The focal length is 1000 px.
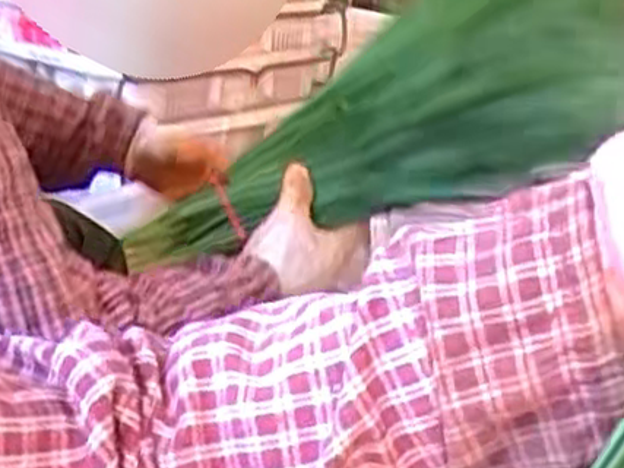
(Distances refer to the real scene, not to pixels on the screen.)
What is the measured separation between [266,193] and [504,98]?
0.698 ft

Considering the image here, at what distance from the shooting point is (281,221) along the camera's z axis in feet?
2.58

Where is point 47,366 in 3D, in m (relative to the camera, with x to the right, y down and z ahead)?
(-0.089, 0.045, 0.349)

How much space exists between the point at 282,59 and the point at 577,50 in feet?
2.76

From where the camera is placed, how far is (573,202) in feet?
0.97

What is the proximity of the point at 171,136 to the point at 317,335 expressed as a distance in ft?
1.99

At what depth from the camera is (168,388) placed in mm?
349

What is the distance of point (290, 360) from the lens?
0.34 m

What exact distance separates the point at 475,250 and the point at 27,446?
15.2 cm

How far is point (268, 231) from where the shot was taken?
0.77m

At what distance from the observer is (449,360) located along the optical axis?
0.30 metres

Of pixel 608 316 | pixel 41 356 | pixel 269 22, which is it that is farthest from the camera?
pixel 269 22

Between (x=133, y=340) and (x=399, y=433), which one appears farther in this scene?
(x=133, y=340)

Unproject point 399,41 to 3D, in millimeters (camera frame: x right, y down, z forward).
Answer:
(70, -152, 793)

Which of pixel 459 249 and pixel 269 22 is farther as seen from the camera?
pixel 269 22

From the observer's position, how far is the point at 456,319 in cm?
29.8

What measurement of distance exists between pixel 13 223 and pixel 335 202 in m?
0.31

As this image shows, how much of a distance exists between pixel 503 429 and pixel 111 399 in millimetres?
124

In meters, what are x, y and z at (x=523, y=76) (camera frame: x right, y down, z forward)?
(0.154, -0.114, 0.718)

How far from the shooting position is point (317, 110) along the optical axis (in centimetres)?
82.1

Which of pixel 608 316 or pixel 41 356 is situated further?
pixel 41 356

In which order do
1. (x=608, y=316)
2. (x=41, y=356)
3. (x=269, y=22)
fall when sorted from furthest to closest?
(x=269, y=22), (x=41, y=356), (x=608, y=316)

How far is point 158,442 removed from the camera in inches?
13.30
